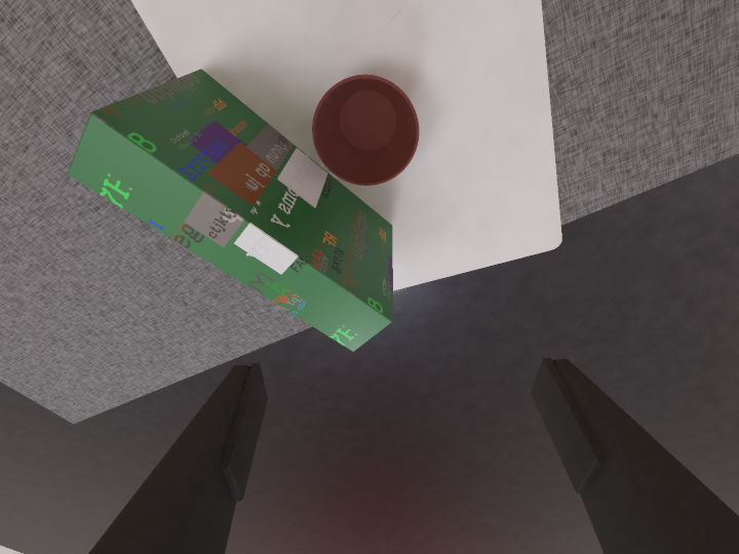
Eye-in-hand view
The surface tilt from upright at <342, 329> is 90 deg.
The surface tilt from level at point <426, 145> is 0 deg.
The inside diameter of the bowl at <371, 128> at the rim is 9.0 centimeters.
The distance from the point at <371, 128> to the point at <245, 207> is 16.9 centimeters.
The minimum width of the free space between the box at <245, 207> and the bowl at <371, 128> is 2.1 centimeters.
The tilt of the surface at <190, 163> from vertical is 0 deg.
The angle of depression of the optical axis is 53 deg.
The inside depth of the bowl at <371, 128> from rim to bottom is 4.4 centimeters.
